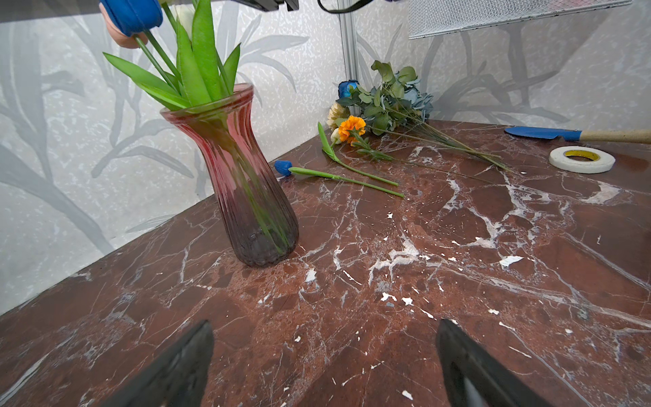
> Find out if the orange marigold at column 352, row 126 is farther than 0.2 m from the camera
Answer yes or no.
yes
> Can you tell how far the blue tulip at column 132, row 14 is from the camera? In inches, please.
6.2 in
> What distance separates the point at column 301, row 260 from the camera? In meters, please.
0.337 m
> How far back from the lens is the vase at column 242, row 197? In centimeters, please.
28.6 cm
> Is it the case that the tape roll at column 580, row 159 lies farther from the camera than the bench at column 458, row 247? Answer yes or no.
yes
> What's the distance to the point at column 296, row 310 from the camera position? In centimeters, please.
27.5 cm
